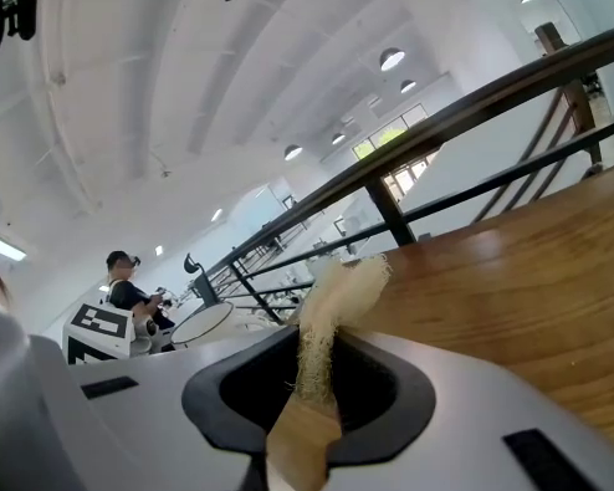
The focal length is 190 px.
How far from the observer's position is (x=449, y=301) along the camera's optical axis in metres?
0.28

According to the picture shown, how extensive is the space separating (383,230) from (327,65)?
436.3 cm

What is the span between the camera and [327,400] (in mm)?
89

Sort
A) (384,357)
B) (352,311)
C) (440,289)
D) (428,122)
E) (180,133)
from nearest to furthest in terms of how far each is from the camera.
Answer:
1. (384,357)
2. (352,311)
3. (440,289)
4. (428,122)
5. (180,133)

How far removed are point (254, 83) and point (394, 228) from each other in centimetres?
383.3

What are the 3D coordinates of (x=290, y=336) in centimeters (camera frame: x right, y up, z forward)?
(-0.9, -4.8, 9.4)

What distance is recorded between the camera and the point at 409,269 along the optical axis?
0.42 m

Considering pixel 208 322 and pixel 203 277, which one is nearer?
pixel 208 322

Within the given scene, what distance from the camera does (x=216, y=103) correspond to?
2.70m

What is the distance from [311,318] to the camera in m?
0.10

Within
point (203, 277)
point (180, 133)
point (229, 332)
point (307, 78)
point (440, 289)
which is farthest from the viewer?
point (307, 78)

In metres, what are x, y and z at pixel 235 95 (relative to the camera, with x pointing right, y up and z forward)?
(-1.350, 2.725, 2.746)

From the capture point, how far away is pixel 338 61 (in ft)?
9.53

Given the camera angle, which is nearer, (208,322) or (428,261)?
(208,322)

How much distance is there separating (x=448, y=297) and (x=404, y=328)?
9.7 cm

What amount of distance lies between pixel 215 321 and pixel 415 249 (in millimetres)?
490

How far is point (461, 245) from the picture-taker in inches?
13.89

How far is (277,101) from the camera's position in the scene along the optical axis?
3.46m

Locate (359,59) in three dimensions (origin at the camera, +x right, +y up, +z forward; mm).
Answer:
(1101, 4029, 2888)

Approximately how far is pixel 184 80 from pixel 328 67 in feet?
9.44

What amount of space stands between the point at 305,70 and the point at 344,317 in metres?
4.54

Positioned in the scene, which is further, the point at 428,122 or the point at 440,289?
the point at 428,122

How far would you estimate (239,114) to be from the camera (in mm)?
3262
